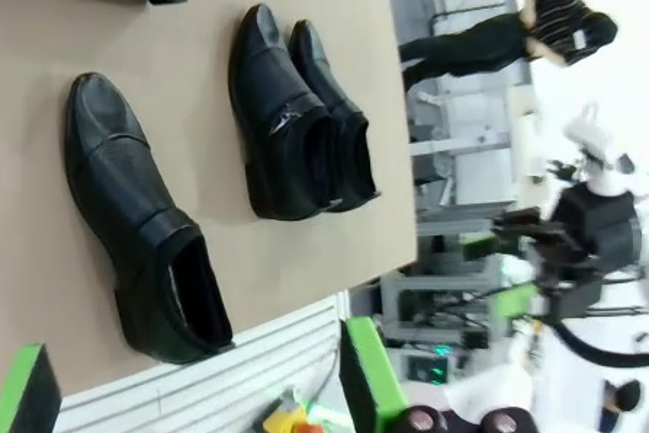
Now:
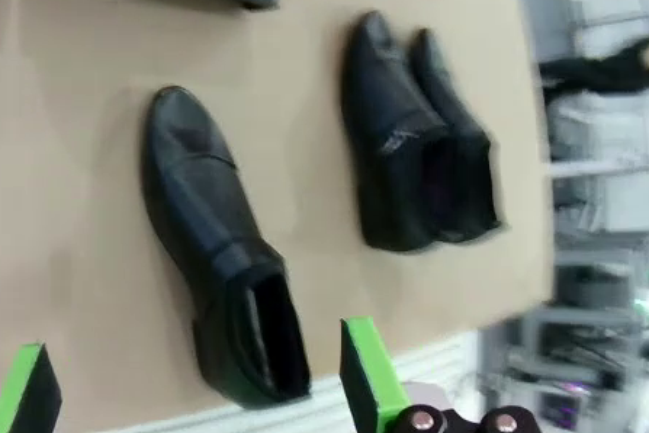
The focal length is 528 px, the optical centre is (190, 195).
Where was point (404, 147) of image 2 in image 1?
[288, 126]
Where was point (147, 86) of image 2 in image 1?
[66, 73]
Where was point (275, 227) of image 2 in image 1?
[181, 200]
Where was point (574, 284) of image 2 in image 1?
[429, 253]
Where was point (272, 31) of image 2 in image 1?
[171, 22]
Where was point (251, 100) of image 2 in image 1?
[155, 86]
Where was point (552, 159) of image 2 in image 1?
[411, 138]
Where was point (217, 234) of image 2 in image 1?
[140, 207]
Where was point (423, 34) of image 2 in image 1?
[303, 25]
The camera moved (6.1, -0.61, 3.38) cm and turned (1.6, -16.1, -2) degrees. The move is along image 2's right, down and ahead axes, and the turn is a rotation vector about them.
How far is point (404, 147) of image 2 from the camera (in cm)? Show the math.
In image 1: (288, 126)
Lens distortion: too large to triangulate
Depth ≈ 49.7 cm
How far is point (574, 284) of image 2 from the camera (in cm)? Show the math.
In image 1: (429, 253)
Lens distortion: too large to triangulate
Depth ≈ 234.3 cm
